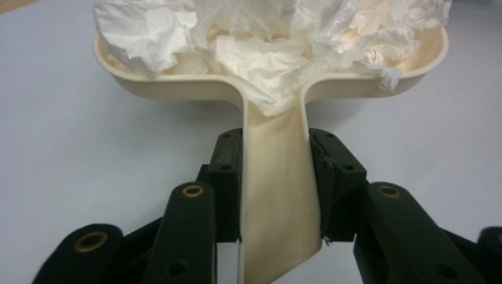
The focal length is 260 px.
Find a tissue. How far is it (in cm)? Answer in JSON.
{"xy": [269, 44], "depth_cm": 12.1}
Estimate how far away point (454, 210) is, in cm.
16.7
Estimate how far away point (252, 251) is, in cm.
8.3
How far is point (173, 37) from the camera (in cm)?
10.0
